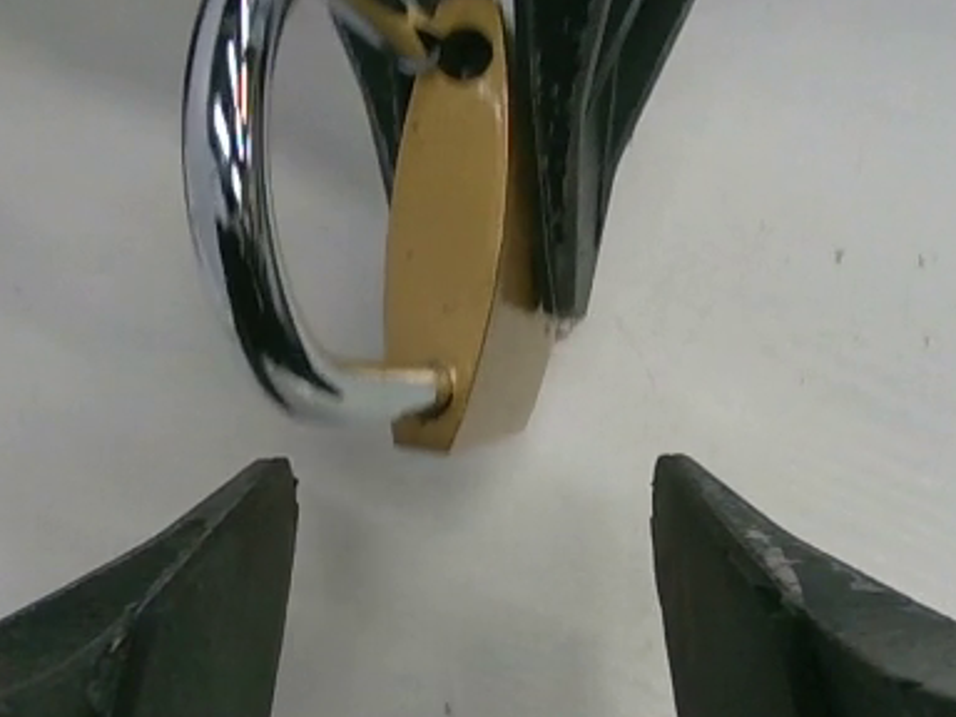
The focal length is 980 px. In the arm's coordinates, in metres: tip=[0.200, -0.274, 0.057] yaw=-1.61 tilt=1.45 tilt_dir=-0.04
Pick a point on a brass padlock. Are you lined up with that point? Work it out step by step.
Brass padlock: at (454, 384)
Going straight down, the gripper lands at: (472, 477)
Gap right in the image ≈ -0.002 m
Gap up in the image ≈ 0.008 m
Image right, in the arm's axes = (cos(yaw), sin(yaw)) = (cos(-1.61), sin(-1.61)) = (-0.039, -0.999)
Image up, in the arm's axes = (-sin(yaw), cos(yaw)) = (0.999, -0.039)
Move = gap right × image right + gap up × image up = -0.002 × (-0.039, -0.999) + 0.008 × (0.999, -0.039) = (0.008, 0.002) m
New position = tip + move = (0.200, -0.274) + (0.008, 0.002) = (0.208, -0.272) m
Length of the move = √(0.008² + 0.002²) = 0.008 m
Lined up (within 0.02 m)? 0.008 < 0.02, so yes
